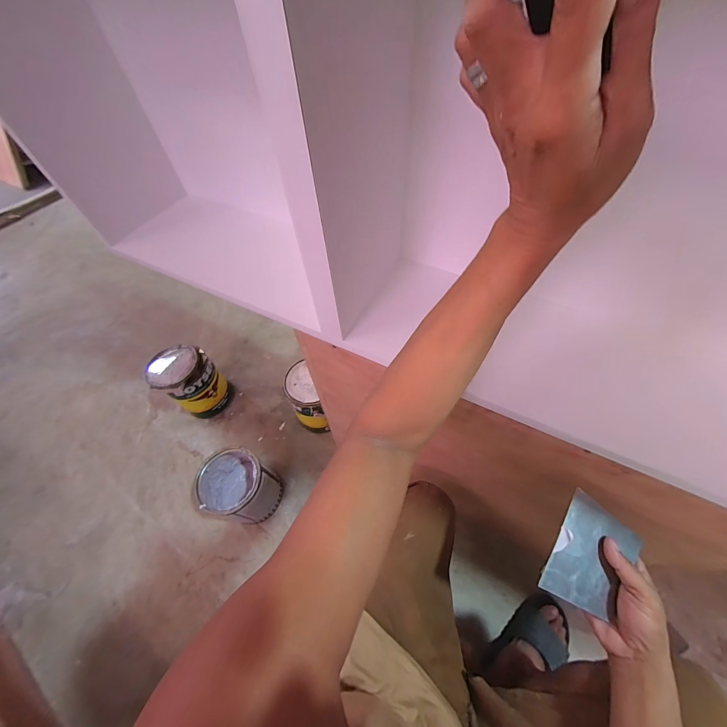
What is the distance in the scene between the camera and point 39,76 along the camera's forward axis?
489mm

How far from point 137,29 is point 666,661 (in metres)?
1.148

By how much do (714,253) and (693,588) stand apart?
2.931ft

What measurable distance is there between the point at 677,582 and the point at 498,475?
26.94 inches

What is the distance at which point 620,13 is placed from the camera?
128 mm

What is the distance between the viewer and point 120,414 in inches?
45.24

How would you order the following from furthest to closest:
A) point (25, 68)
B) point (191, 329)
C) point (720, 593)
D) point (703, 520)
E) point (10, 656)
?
point (191, 329) → point (720, 593) → point (10, 656) → point (25, 68) → point (703, 520)

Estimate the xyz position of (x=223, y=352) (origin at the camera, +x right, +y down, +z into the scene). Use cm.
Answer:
(-56.1, -4.4, 124.6)

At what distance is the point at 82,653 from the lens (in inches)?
30.22

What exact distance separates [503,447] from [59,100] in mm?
922

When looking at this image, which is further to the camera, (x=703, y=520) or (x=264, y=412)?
(x=264, y=412)

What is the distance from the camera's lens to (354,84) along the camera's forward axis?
0.325 m

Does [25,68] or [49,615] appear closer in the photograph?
[25,68]

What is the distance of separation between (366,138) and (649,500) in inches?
22.34

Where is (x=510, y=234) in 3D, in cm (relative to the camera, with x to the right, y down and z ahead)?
(10.3, -9.0, 21.7)

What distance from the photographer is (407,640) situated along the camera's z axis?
1.481 feet

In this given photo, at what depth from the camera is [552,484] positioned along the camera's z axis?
1.604 feet

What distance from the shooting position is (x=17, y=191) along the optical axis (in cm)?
186.5

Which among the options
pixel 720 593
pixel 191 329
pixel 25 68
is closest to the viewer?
pixel 25 68

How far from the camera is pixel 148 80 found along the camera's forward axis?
22.69 inches

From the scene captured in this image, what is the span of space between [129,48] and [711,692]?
4.024 feet

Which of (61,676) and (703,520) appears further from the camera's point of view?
(61,676)

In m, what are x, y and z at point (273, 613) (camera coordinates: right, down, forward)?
(-0.050, 0.139, 0.174)
